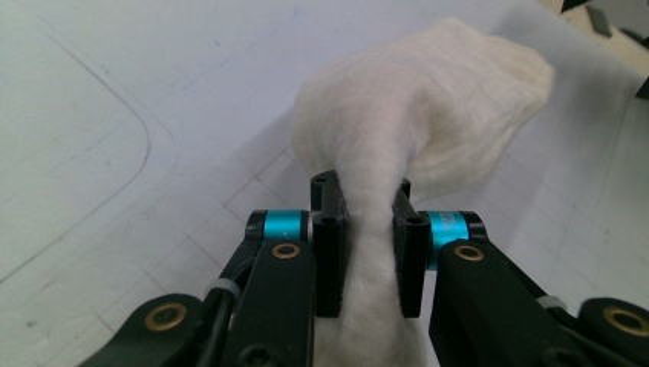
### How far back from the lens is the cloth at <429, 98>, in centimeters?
12.3

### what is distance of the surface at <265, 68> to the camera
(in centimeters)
18.5

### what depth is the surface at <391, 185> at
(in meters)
0.093

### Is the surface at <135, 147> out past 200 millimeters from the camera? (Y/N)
N

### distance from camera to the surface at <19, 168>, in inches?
5.1

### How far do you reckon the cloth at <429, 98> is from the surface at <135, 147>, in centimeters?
12.5

